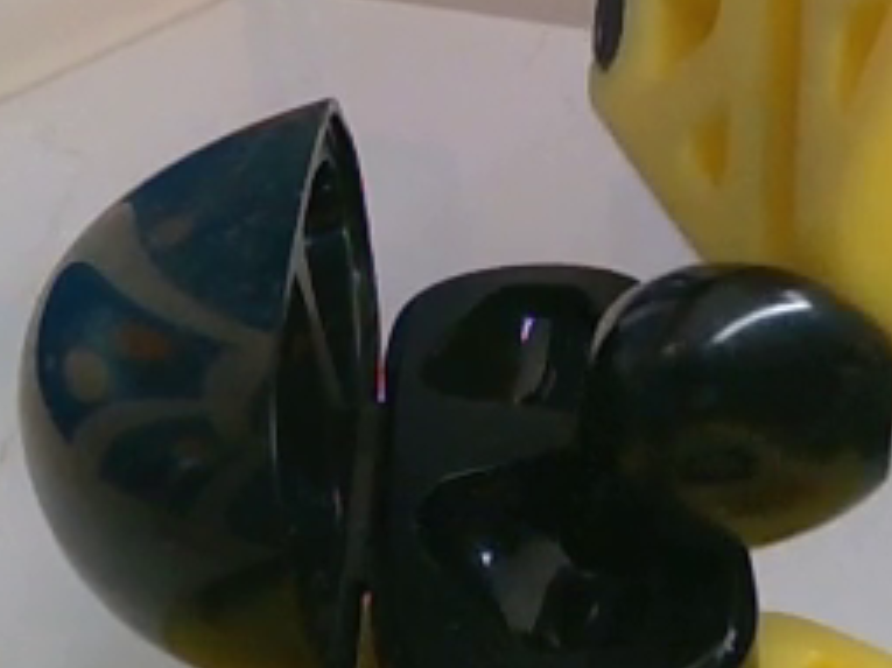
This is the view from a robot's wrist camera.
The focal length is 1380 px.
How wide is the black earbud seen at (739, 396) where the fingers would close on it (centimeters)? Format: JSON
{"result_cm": 1.7}

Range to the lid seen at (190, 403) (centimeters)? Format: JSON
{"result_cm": 7.8}

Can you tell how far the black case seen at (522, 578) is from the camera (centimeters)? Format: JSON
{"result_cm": 8.1}

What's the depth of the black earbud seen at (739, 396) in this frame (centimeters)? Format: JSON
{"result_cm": 7.2}

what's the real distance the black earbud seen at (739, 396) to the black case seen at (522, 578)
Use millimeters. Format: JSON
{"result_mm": 19}

